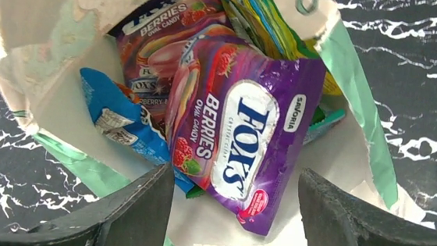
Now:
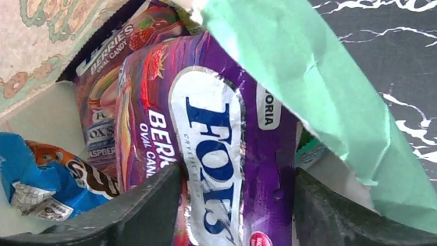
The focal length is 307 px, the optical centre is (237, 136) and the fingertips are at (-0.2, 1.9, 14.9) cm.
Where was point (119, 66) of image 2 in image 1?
[169, 36]
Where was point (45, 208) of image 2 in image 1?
[117, 132]
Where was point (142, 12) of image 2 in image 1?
out of view
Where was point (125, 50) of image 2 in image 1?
[177, 23]
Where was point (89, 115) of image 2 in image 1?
[136, 69]
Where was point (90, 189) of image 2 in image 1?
[151, 126]
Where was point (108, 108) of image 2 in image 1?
[154, 67]
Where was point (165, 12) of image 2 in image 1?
[214, 1]
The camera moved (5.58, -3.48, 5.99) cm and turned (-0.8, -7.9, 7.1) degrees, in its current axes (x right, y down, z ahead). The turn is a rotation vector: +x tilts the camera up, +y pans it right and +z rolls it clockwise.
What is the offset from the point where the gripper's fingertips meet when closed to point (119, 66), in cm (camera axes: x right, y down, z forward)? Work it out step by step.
In image 1: (169, 36)
Lens distortion: small
Corrected for the turn = (169, 36) rotated by (0.8, 7.9, -7.1) degrees = (200, 40)
Parallax in x = 200 - 119 = 81 px
Pixels from centre = 200 - 237 = -37 px
Depth = (focal length * move right - pixels from centre * move ahead) / parallax = (307 * 5.58 - (-37) * 5.99) / 81 = (1713.06 - (-221.63)) / 81 = 1934.69 / 81 = 23.9 cm
Right of the camera: about -9.3 cm
Down from the camera: about -5.4 cm
Offset = (right, down, depth) - fingertips = (-9.3, -5.4, 23.9) - (-0.2, 1.9, 14.9) = (-9.1, -7.3, 9.0) cm
Between the fingers? no
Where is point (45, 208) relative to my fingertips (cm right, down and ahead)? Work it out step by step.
In image 1: (117, 132)
Lens distortion: small
Corrected for the turn = (117, 132) rotated by (0.8, 7.9, -7.1) degrees = (164, 140)
Parallax in x = 164 - 45 = 119 px
Pixels from centre = 164 - 237 = -73 px
Depth = (focal length * move right - pixels from centre * move ahead) / parallax = (307 * 5.58 - (-73) * 5.99) / 119 = (1713.06 - (-437.27)) / 119 = 2150.33 / 119 = 18.1 cm
Right of the camera: about -11.5 cm
Down from the camera: about 4.3 cm
Offset = (right, down, depth) - fingertips = (-11.5, 4.3, 18.1) - (-0.2, 1.9, 14.9) = (-11.3, 2.4, 3.2) cm
Between the fingers? no
